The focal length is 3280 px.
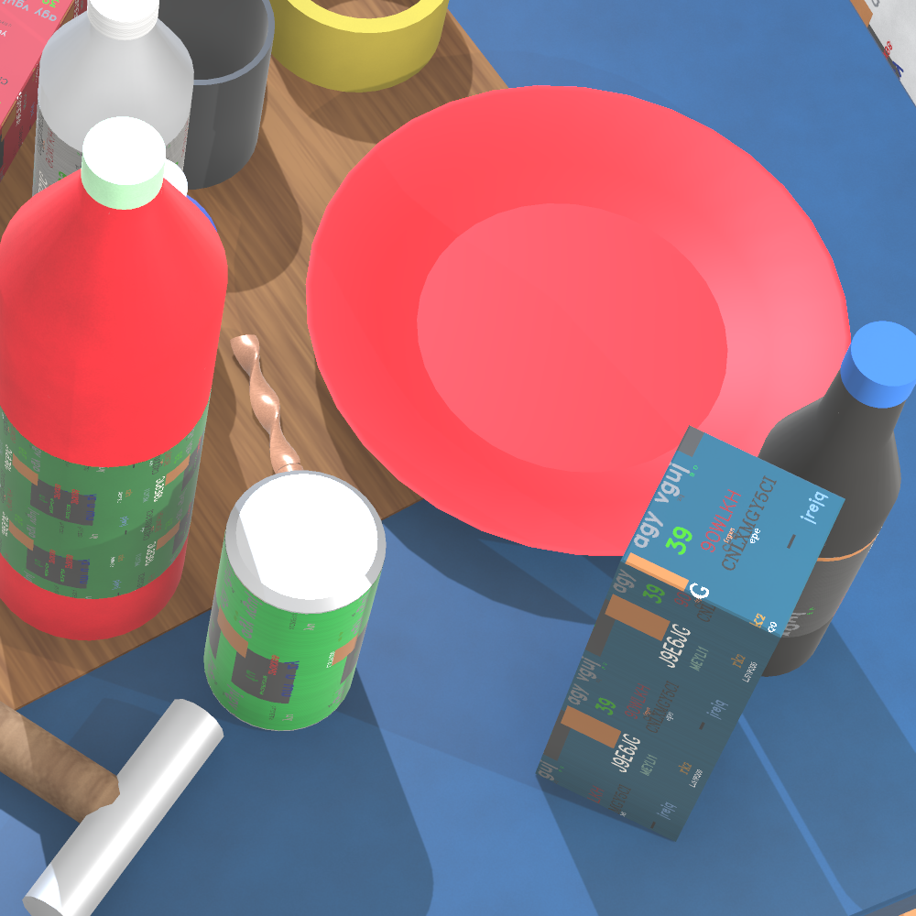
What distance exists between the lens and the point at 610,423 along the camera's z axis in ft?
4.988

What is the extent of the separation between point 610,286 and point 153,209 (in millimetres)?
401

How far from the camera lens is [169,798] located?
54.39 inches

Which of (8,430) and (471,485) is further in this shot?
(471,485)

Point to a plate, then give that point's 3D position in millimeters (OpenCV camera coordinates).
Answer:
(564, 307), at (50, -71, 1548)

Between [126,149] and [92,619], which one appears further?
[92,619]

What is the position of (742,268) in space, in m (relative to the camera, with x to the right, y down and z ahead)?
(0.136, -0.090, 1.567)

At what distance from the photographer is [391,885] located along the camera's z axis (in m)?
1.398

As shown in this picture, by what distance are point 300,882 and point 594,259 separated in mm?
350

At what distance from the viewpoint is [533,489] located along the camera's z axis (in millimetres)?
1491

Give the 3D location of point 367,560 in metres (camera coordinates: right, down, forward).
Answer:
(-0.037, 0.042, 1.335)

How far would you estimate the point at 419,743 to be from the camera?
143.3cm

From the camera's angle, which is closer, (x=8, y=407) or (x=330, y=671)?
(x=8, y=407)

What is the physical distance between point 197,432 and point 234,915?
211 mm

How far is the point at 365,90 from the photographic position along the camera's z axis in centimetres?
159.7

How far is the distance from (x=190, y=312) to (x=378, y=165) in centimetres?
33.1

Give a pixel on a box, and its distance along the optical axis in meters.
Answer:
(686, 631), 1.281 meters

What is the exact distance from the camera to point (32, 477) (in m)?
1.321

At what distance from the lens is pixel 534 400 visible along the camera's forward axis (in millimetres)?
1520
